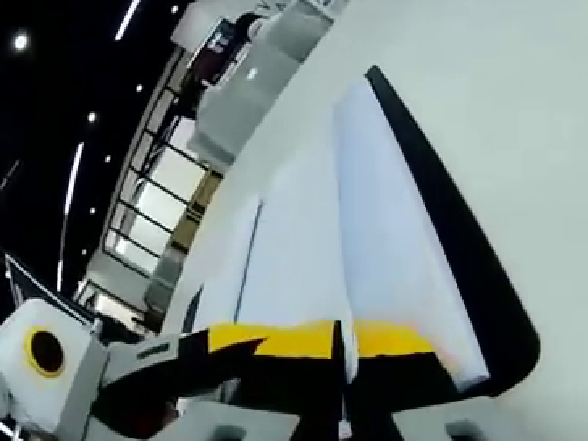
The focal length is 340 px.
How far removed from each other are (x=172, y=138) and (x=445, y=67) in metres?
5.71

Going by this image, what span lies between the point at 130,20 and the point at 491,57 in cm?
398.5

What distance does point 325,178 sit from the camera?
256 mm

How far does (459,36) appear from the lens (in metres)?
0.18

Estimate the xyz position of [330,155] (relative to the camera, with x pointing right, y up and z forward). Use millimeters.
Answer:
(29, 53, 274)

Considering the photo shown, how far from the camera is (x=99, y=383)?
16.1 centimetres

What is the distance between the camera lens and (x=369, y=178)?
0.19 m

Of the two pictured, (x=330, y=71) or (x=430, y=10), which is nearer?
(x=430, y=10)

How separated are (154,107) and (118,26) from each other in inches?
87.14

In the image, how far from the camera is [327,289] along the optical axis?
6.63 inches

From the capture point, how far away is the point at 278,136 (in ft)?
1.99

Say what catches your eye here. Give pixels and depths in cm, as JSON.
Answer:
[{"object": "page", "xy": [391, 226], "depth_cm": 14.6}]

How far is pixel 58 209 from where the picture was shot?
4.23m

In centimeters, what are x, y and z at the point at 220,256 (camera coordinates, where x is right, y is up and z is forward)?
(-11.4, -5.6, 52.0)

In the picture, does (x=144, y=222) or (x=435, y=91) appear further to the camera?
(x=144, y=222)

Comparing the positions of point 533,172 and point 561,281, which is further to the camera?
point 533,172

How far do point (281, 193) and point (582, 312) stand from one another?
1.019 ft

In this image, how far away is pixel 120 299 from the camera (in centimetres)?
540.3
